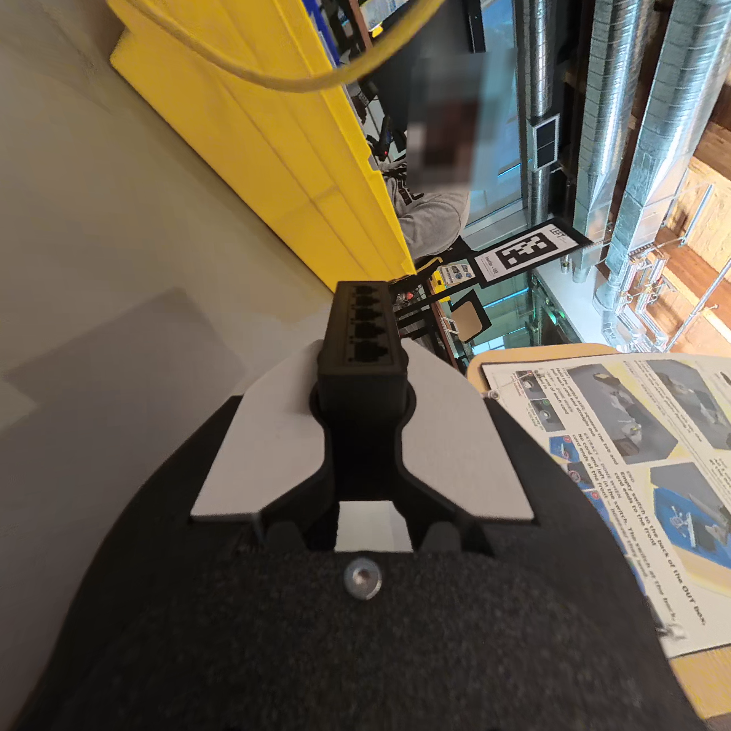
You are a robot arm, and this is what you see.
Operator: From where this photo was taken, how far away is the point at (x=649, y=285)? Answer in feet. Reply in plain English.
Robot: It's roughly 12.5 feet from the lens.
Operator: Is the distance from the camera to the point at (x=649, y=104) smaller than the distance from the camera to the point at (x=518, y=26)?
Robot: yes
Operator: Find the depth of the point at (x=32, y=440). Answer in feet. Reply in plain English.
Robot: 0.3 feet, roughly.
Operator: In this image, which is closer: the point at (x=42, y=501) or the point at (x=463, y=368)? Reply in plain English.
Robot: The nearer one is the point at (x=42, y=501).
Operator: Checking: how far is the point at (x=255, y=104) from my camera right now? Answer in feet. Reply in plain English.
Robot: Approximately 0.7 feet.
